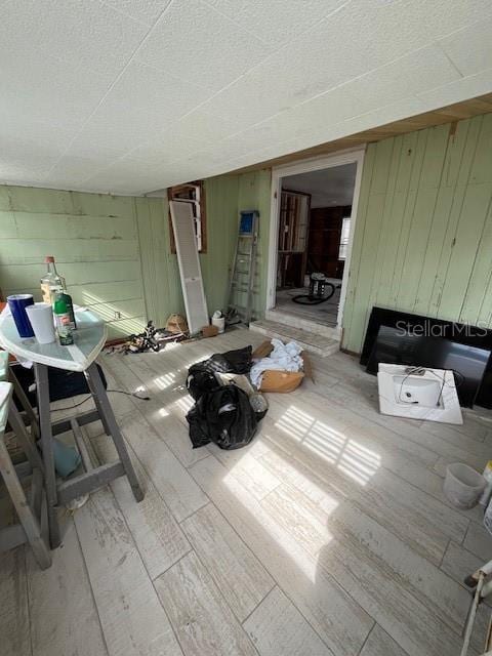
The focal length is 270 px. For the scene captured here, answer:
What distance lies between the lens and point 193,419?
2012 millimetres

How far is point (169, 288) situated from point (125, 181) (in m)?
1.56

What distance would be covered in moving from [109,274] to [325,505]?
11.2 feet

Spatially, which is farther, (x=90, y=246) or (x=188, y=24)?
(x=90, y=246)

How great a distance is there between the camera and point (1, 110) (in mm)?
1205

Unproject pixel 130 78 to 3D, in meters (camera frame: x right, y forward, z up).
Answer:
(-0.43, 1.00, 0.93)

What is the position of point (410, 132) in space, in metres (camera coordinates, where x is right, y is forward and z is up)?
(1.59, 2.57, 1.89)

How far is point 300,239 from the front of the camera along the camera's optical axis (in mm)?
6586

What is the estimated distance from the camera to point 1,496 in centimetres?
149

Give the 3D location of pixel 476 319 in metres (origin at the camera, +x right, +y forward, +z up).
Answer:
(2.13, 2.47, 0.08)

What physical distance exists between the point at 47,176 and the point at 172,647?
132 inches

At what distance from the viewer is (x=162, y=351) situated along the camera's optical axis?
3.52 m

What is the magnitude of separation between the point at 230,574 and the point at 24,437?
123 centimetres

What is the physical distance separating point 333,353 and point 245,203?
2742 mm

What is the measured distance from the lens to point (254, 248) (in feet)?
14.0

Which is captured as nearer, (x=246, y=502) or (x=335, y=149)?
(x=246, y=502)

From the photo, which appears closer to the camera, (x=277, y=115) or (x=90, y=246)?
(x=277, y=115)

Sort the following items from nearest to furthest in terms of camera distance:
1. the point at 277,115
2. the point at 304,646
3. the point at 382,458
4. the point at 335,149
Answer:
the point at 304,646 → the point at 277,115 → the point at 382,458 → the point at 335,149

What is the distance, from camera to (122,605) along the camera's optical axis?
3.53 feet

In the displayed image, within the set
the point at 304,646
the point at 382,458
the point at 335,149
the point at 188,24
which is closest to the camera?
the point at 188,24

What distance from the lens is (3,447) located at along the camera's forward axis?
98cm

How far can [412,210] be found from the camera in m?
2.68

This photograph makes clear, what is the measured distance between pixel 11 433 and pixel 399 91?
10.2 ft
